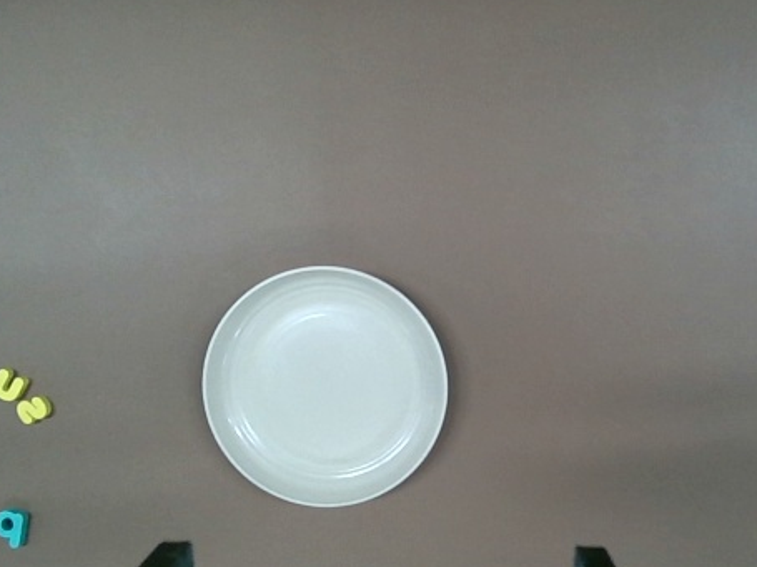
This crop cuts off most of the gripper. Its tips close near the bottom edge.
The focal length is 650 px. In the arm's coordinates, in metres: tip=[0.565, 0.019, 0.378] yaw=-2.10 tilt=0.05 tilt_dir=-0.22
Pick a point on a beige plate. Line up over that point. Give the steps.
Beige plate: pixel (323, 386)
Going straight down, the gripper lands at: (420, 366)
Gap right in the image ≈ -0.082 m
Gap up in the image ≈ -0.017 m
Image right, in the arm's axes = (cos(yaw), sin(yaw)) = (cos(-2.10), sin(-2.10)) = (-0.505, -0.863)
Image up, in the arm's axes = (-sin(yaw), cos(yaw)) = (0.863, -0.505)
Move = gap right × image right + gap up × image up = -0.082 × (-0.505, -0.863) + (-0.017) × (0.863, -0.505) = (0.027, 0.079) m
Target = tip + move = (0.565, 0.019) + (0.027, 0.079) = (0.592, 0.098) m
Distance to move = √(0.027² + 0.079²) = 0.083 m
Lined up before moving (within 0.02 m)? 0.083 ≥ 0.02, so no
